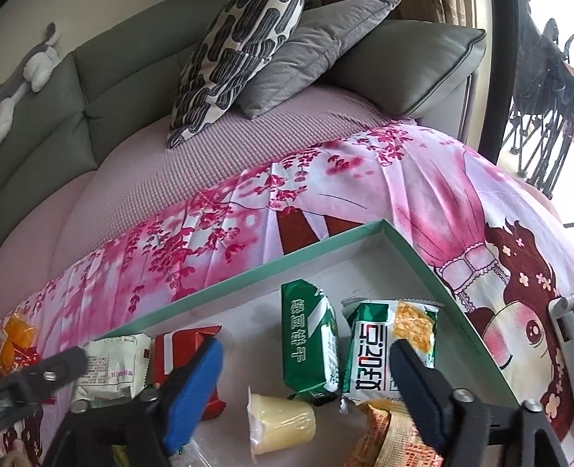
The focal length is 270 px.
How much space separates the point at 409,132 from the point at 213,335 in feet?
1.185

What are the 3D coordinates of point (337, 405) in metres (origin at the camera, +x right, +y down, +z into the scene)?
(0.031, 0.105, 0.137)

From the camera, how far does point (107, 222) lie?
0.370 m

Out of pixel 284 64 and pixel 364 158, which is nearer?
pixel 364 158

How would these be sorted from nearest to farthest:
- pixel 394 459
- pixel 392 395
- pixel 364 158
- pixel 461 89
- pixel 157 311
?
pixel 394 459 → pixel 392 395 → pixel 157 311 → pixel 364 158 → pixel 461 89

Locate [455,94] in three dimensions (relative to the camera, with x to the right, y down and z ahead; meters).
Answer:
(0.322, -0.290, 0.398)

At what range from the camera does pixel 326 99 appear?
460 mm

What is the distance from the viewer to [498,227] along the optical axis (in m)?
0.197

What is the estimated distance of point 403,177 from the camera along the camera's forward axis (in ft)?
0.895

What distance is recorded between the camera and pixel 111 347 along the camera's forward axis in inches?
6.60

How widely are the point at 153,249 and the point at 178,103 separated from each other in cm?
31.6

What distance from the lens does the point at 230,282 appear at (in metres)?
0.194

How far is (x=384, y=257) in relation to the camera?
20.2cm

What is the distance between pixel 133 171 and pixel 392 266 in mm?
477

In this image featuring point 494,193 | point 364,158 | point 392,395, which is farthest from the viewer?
point 364,158

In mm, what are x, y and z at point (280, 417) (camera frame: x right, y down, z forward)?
(-5, 92, 112)

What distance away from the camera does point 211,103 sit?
16.76 inches

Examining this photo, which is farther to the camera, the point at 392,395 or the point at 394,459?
the point at 392,395

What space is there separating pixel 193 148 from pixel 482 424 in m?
0.479

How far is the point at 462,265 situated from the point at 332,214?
13.0cm

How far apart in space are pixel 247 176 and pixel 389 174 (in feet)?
0.577

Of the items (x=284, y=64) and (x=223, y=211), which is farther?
(x=284, y=64)

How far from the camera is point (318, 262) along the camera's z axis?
0.677 ft
